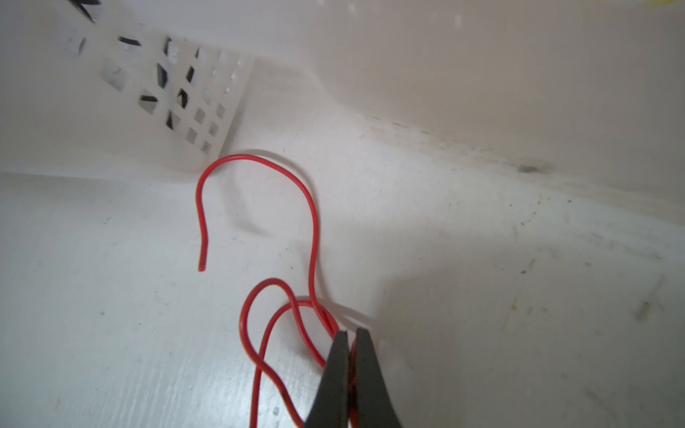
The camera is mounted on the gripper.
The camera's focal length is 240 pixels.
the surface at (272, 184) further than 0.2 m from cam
No

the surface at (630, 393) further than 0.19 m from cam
No

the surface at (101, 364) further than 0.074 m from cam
Yes

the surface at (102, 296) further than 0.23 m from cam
No

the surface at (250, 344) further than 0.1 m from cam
Yes

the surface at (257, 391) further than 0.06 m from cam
Yes

